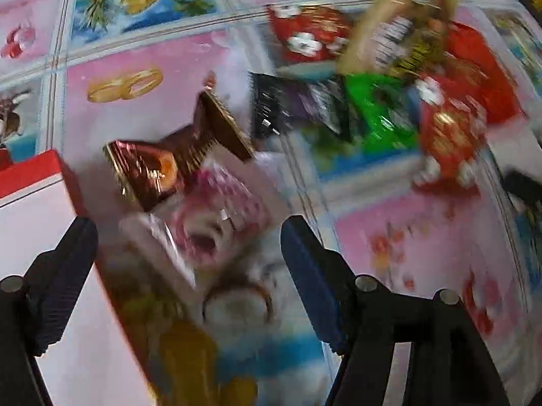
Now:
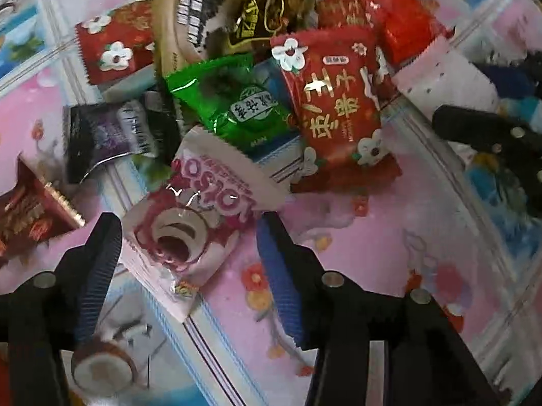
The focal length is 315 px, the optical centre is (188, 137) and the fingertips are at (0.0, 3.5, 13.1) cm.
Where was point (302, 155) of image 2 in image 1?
[423, 164]
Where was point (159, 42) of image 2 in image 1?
[348, 47]
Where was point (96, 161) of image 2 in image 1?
[283, 122]
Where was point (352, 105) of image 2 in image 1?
[465, 140]
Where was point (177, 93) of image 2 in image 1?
[350, 90]
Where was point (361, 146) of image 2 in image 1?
[465, 171]
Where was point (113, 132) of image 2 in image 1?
[306, 104]
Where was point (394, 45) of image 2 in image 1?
[488, 108]
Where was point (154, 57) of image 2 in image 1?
[338, 56]
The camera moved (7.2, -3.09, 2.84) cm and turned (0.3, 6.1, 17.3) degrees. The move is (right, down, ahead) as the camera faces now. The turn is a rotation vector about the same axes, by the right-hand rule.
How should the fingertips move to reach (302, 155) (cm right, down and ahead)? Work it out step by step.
Match in image 1: (423, 164)
Lens distortion: too large to triangulate
Depth by eye ≈ 14.1 cm
Right of the camera ≈ 5.4 cm
Down from the camera ≈ 0.8 cm
Offset = (right, down, depth) - fingertips = (5.4, 0.8, 14.1) - (0.0, 3.5, 13.1) = (5.4, -2.7, 1.0) cm
Between the fingers? no
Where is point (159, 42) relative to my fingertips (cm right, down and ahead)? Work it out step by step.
Match in image 1: (348, 47)
Lens distortion: too large to triangulate
Depth by eye ≈ 14.3 cm
Right of the camera ≈ -1.4 cm
Down from the camera ≈ -4.5 cm
Offset = (right, down, depth) - fingertips = (-1.4, -4.5, 14.3) - (0.0, 3.5, 13.1) = (-1.4, -8.0, 1.2) cm
Between the fingers? no
